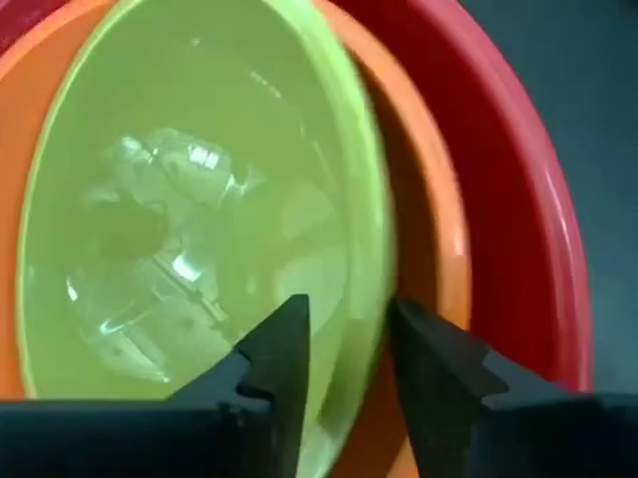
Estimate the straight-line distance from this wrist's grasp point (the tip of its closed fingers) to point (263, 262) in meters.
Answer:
0.06

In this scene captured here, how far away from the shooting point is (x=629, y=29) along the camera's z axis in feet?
0.72

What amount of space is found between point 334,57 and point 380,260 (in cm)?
5.4

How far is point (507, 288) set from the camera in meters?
0.12

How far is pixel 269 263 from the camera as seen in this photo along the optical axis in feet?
0.51

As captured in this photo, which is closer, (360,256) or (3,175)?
(360,256)

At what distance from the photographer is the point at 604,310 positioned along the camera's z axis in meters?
0.20

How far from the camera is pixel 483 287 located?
0.12 meters

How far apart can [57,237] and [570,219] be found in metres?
0.19

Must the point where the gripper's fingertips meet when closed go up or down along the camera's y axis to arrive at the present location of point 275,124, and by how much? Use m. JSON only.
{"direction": "up", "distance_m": 0.058}

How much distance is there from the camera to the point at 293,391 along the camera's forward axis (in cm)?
7.5

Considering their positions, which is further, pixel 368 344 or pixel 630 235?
pixel 630 235

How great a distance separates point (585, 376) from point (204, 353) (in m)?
0.12

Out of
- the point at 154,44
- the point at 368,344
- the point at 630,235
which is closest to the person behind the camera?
the point at 368,344

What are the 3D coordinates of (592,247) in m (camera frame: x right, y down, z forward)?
(0.129, 0.004, 0.208)

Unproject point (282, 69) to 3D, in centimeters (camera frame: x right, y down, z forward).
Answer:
(-1.1, -5.3, 13.4)

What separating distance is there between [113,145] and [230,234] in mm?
62

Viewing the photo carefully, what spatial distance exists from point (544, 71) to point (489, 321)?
0.17 meters

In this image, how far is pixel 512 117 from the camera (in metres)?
0.12

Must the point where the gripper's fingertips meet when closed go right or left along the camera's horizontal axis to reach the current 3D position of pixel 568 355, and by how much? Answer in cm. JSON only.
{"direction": "right", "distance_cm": 5.4}

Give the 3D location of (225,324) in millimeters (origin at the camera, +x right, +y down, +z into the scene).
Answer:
(-35, 32, 162)

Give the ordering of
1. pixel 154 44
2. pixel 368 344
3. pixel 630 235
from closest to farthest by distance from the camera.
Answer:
pixel 368 344 → pixel 154 44 → pixel 630 235

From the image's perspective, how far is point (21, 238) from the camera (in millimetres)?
183

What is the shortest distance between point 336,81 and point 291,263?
0.06m

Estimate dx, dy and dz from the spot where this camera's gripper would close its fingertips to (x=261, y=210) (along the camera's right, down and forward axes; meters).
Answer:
(-0.028, -0.030, 0.050)

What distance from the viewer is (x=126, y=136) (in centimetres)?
17.2

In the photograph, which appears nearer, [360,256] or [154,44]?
[360,256]
